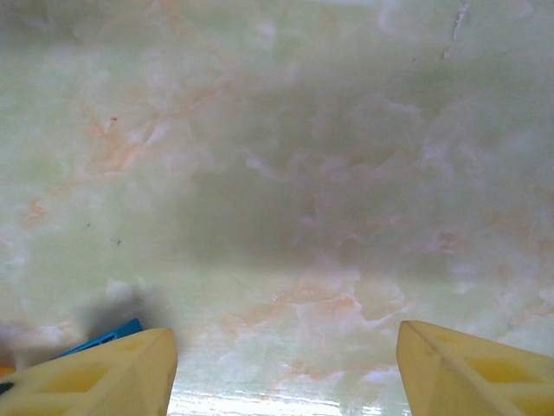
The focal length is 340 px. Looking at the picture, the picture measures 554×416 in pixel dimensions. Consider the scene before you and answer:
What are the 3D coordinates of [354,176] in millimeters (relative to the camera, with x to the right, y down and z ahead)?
(34, -15, 152)

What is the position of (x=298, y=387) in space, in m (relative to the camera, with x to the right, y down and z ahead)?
(0.008, 0.081, 0.151)

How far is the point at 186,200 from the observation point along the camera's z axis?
156 millimetres

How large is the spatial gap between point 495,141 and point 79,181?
19.3 centimetres

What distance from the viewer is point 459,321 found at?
148 millimetres

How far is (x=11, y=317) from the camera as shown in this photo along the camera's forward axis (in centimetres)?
15.8

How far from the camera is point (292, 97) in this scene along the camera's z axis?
6.09 inches

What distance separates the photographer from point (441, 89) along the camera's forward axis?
15.1 cm

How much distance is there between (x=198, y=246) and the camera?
0.508ft

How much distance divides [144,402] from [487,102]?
6.74 inches

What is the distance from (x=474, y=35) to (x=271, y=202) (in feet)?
0.392

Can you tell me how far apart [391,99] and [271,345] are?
12.4 cm

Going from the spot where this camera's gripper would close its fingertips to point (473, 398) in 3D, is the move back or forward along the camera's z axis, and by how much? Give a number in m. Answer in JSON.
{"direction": "back", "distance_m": 0.035}

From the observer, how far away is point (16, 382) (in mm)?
65

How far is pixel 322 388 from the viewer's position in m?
0.150

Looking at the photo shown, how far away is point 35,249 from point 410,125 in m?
0.184

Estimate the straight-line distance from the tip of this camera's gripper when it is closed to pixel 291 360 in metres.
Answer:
0.067

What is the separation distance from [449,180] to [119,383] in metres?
0.145

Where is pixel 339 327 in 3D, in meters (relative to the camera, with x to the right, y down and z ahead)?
(0.027, 0.053, 0.151)

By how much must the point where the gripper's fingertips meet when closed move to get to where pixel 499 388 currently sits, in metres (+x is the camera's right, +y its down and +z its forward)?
(0.037, -0.005, -0.035)

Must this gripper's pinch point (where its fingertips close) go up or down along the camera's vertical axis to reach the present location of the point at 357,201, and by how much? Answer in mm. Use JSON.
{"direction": "up", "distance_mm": 40}

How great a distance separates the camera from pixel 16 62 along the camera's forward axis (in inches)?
6.36
